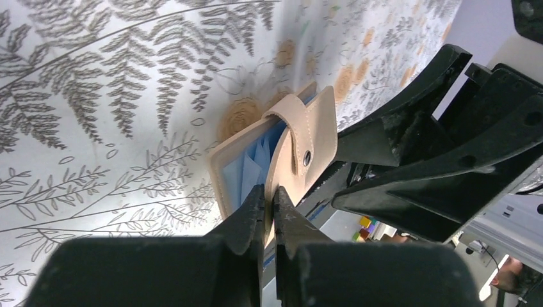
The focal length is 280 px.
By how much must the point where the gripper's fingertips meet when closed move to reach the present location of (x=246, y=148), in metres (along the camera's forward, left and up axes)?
(-0.004, 0.012, 0.023)

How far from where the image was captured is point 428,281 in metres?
0.031

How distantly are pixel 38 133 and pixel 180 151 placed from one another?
0.064m

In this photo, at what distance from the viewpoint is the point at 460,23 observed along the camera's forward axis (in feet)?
1.958

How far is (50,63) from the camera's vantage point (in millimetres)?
89

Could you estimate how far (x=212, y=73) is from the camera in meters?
0.143

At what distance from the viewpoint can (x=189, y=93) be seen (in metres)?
0.137

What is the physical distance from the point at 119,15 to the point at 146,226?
108 millimetres

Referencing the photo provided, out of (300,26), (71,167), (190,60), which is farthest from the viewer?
(300,26)

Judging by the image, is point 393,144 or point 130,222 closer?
point 130,222

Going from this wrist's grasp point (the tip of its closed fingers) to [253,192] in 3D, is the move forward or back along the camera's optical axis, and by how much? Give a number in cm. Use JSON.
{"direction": "back", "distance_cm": 2.0}

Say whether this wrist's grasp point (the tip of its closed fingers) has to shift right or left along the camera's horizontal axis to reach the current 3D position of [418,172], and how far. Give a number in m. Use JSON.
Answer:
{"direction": "right", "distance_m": 0.087}

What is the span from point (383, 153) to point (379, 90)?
196 mm

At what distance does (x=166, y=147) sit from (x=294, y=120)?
0.225 feet

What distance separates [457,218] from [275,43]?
0.509 ft

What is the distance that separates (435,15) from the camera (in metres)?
0.447

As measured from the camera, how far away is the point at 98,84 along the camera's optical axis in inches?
4.04

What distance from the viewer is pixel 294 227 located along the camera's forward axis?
88mm

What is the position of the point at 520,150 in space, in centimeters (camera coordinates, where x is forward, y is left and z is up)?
(13.1, -11.9, 0.3)

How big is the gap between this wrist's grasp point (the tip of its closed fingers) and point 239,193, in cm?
1.7

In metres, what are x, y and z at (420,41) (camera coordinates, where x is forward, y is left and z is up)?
(0.452, -0.244, 0.190)

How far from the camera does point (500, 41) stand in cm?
57.6

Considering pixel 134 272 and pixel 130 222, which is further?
pixel 130 222

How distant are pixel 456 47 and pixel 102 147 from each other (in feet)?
0.741

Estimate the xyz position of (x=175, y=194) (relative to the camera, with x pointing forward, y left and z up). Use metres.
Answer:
(0.162, 0.057, -0.022)

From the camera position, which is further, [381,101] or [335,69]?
[381,101]

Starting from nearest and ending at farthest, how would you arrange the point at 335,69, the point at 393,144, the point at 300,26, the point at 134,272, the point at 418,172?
the point at 134,272, the point at 418,172, the point at 300,26, the point at 393,144, the point at 335,69
